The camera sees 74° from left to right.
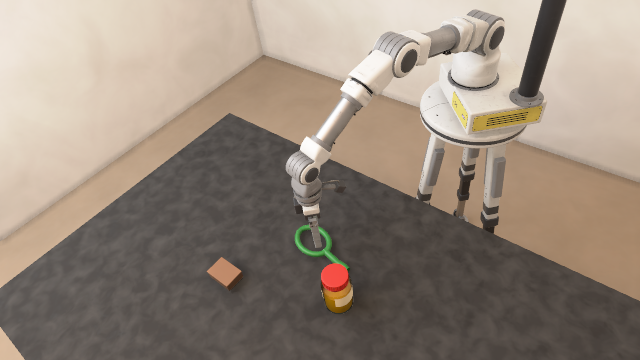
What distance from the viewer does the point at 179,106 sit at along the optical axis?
298.8 centimetres

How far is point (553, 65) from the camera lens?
205.1 cm

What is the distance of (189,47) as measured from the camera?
2.863 meters

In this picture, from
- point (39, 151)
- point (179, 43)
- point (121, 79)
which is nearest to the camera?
point (39, 151)

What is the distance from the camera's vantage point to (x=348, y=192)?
1.352 metres

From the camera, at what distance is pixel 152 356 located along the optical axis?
1058 millimetres

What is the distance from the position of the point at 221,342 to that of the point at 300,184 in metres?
0.446

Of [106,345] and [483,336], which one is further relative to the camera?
[106,345]

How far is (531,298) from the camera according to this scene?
104.8 cm

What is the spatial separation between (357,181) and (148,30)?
1.908m

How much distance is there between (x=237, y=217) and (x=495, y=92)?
859 mm

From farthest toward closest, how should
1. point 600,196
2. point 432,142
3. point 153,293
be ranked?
1. point 600,196
2. point 432,142
3. point 153,293

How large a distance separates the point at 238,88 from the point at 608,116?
7.568 ft

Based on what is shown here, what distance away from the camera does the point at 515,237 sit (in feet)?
6.634

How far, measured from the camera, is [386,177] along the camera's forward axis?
2378 mm

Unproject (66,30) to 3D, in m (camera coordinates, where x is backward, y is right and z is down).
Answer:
(-2.228, -1.326, -0.782)

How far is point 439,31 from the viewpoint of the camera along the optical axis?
1.056 m

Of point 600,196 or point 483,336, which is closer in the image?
point 483,336

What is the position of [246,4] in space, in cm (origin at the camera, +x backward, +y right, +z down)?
(-310.3, -53.6, -127.9)

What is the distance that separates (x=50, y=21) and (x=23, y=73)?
0.971 feet

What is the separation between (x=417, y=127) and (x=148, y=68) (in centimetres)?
172.7

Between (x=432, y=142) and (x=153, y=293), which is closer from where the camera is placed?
(x=153, y=293)

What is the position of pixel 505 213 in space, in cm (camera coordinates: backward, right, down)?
(-212.2, 92.5, 16.7)
